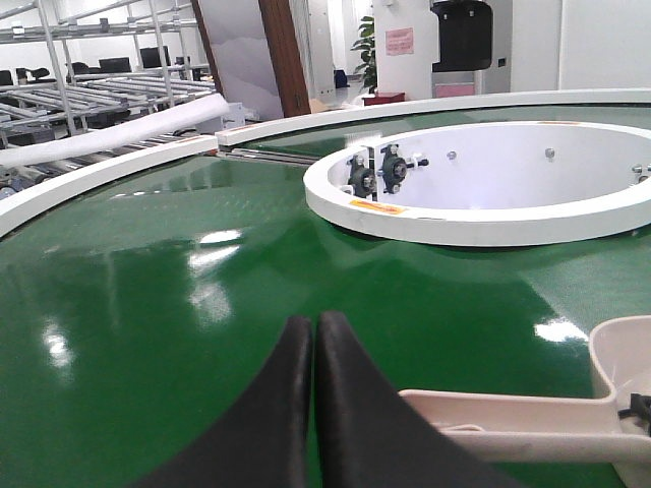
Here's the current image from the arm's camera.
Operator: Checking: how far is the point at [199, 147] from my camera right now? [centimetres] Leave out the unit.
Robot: 134
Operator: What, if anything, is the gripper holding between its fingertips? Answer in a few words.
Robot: Nothing
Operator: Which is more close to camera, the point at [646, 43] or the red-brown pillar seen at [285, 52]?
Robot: red-brown pillar seen at [285, 52]
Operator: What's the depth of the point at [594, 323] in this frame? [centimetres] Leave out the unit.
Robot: 42
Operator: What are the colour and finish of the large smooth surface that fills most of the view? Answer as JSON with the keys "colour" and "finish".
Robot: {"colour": "dark green", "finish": "glossy"}
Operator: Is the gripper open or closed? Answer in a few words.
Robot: Nearly closed
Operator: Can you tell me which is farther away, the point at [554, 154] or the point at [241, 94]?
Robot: point at [241, 94]
